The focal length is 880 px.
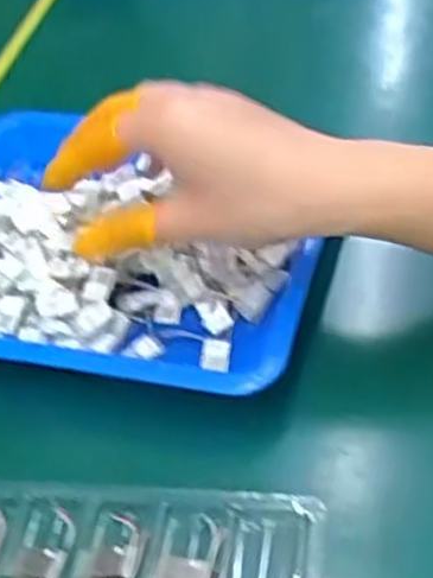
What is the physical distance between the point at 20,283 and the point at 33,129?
0.446 ft

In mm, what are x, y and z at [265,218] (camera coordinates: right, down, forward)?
(20, -29, 360)

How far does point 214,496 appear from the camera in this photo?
1.186ft

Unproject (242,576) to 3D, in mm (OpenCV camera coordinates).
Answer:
(10, 107, 339)

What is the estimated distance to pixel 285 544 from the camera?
34.3 cm

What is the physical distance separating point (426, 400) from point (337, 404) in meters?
0.041

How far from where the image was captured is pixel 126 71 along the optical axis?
0.820m

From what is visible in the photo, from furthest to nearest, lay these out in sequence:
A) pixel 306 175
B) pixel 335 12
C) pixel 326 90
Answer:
pixel 326 90
pixel 335 12
pixel 306 175

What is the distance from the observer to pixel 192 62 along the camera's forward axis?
0.804m

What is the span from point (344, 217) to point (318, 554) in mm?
130

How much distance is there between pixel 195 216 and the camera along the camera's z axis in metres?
0.377

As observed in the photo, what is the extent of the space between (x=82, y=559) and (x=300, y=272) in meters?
0.155

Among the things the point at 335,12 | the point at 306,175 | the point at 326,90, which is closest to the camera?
the point at 306,175

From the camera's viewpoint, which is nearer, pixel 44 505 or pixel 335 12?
pixel 44 505

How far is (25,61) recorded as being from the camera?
2.655 ft

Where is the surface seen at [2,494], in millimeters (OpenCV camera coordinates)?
(-87, 84, 380)

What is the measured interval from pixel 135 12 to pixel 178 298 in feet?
1.366

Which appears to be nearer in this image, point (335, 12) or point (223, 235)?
point (223, 235)

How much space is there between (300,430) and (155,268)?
0.107 m

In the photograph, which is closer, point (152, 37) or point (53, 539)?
point (53, 539)

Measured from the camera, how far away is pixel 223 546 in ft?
1.125

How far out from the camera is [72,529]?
1.177ft

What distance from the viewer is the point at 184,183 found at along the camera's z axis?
377 mm
